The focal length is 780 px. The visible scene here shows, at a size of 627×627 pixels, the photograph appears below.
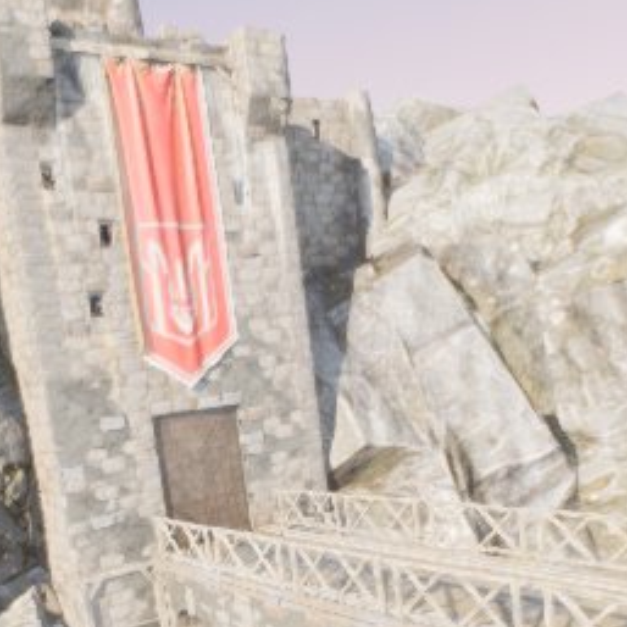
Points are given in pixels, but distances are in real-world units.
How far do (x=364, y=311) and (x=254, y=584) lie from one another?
14.1 metres

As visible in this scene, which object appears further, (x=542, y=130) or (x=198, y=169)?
(x=542, y=130)

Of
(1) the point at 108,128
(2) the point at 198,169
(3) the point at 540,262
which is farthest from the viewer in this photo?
(3) the point at 540,262

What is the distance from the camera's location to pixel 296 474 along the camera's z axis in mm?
24726

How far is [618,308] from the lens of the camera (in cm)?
2870

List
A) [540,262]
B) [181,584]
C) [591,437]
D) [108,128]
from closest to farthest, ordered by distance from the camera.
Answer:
[181,584], [108,128], [591,437], [540,262]

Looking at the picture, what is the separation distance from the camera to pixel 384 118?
36.1 meters

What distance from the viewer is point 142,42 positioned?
76.4 feet

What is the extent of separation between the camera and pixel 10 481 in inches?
797

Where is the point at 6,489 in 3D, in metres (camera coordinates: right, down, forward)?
(-8.44, 4.73, 20.10)

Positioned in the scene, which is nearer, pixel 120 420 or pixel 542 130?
pixel 120 420

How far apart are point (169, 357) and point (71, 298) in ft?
10.4

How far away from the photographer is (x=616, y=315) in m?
28.7

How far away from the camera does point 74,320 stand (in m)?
20.7

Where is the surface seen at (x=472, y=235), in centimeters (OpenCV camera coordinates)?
(580, -262, 3194)

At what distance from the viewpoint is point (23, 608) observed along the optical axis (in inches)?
775

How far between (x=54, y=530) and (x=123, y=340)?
223 inches

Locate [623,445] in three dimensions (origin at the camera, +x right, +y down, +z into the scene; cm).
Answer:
(1025, 461, 2730)

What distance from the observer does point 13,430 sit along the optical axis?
2073cm

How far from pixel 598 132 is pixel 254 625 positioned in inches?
1029

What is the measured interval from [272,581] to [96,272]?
32.3 feet

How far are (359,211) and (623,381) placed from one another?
11.3 meters
